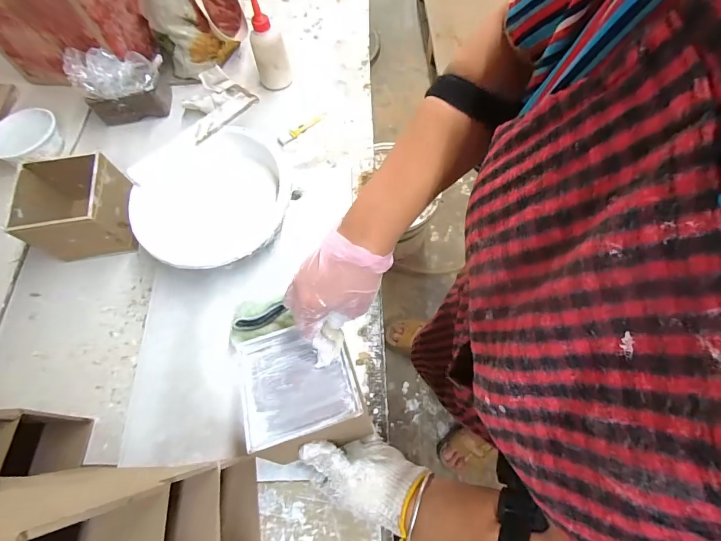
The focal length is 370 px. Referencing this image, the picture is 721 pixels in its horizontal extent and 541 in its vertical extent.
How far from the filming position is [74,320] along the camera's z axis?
0.56m

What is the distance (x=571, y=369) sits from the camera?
169 mm

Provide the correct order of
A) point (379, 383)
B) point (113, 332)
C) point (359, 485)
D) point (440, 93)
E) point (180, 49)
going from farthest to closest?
1. point (180, 49)
2. point (113, 332)
3. point (379, 383)
4. point (359, 485)
5. point (440, 93)

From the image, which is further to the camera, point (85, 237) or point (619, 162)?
point (85, 237)

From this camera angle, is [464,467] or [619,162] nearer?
[619,162]

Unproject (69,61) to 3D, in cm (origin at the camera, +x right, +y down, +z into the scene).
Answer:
(-46.4, -33.4, 59.0)

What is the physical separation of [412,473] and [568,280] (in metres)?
0.29

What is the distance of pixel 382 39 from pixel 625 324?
5.883 feet

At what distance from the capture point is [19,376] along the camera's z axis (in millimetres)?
521

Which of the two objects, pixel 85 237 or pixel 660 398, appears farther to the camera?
pixel 85 237

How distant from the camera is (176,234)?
1.629 feet

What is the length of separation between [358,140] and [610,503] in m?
0.58

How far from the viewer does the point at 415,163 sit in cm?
30.4

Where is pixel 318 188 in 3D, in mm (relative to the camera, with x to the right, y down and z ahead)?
(-67, -133, 595)

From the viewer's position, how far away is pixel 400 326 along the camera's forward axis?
3.888ft

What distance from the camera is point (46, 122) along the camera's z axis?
2.150ft

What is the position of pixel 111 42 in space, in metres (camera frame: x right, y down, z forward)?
(-0.433, -0.398, 0.644)

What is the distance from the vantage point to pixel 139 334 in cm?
53.9

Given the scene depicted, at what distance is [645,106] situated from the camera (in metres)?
0.14

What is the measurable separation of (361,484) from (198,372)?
0.27 m

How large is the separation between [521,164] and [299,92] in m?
0.61

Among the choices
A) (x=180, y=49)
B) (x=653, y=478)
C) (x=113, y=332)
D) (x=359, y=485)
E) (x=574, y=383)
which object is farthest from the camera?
(x=180, y=49)

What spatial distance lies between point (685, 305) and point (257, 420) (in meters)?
0.34
